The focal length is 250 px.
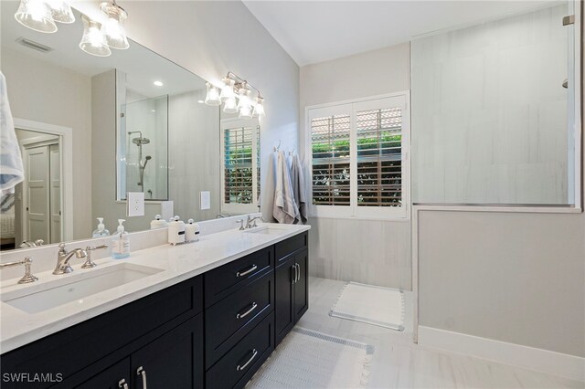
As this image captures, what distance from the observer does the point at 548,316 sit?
163 cm

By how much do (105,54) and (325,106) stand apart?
2555mm

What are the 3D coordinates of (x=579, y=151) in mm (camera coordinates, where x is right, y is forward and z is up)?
(1826, 1597, 277)

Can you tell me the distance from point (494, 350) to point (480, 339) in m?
0.10

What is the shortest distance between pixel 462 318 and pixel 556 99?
1.72 metres

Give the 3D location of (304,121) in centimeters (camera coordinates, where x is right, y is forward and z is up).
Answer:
(17, 346, 100)

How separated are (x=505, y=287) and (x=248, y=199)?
6.88 ft

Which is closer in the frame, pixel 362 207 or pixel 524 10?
pixel 524 10

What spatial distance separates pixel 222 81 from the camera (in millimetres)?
2045

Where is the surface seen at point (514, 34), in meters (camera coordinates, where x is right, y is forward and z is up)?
(1.78, 2.01, 1.29)

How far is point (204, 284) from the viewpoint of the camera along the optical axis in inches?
43.3

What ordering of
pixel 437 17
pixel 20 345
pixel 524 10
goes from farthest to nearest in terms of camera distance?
pixel 437 17
pixel 524 10
pixel 20 345

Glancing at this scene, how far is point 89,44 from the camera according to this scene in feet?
3.87

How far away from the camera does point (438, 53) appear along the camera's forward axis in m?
2.15

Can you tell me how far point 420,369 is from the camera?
1.65m

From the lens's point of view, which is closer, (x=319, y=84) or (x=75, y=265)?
(x=75, y=265)

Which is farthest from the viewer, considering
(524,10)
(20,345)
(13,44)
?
(524,10)

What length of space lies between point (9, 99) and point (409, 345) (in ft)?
8.72

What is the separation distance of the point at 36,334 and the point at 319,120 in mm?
3269

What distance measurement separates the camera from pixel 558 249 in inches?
63.6

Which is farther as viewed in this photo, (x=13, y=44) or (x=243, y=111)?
(x=243, y=111)

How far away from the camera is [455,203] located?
1923 millimetres

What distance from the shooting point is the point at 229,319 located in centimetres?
125
